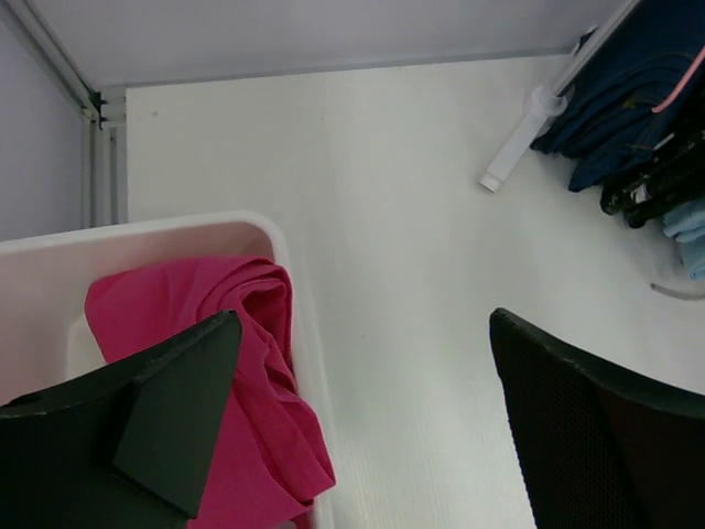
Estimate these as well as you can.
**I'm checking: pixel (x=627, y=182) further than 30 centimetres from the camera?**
yes

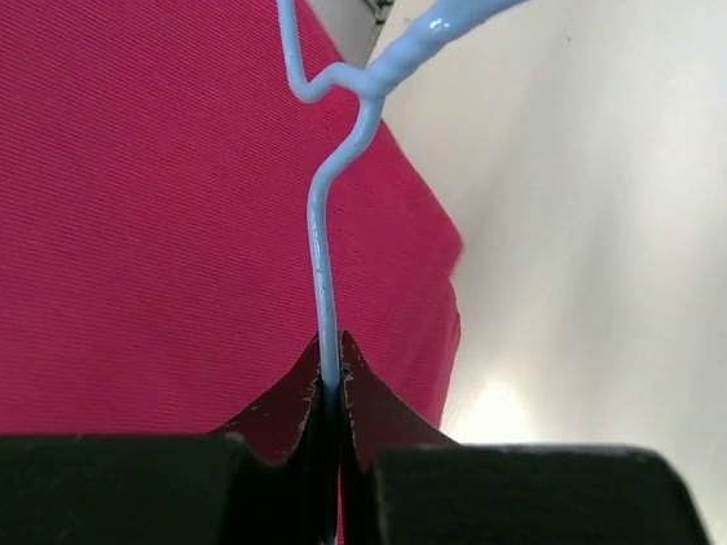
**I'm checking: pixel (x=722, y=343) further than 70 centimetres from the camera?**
no

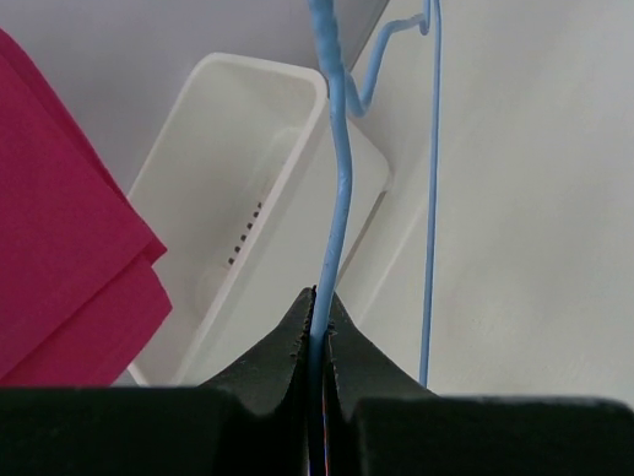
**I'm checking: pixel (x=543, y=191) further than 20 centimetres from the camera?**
yes

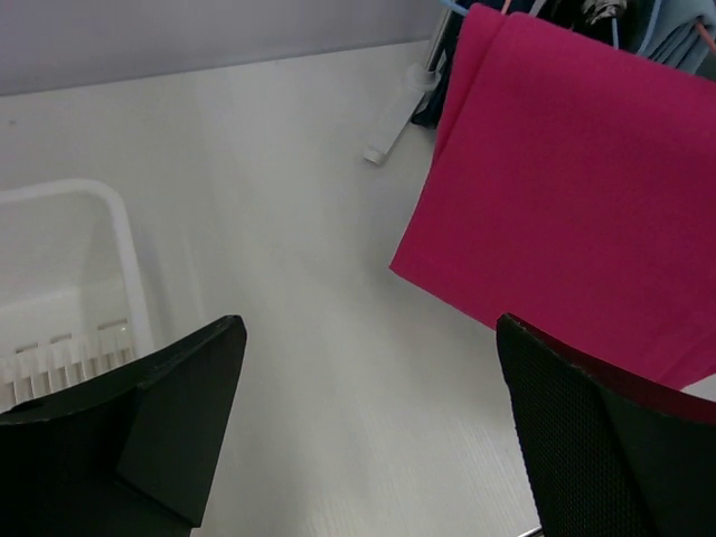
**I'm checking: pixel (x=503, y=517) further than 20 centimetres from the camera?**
yes

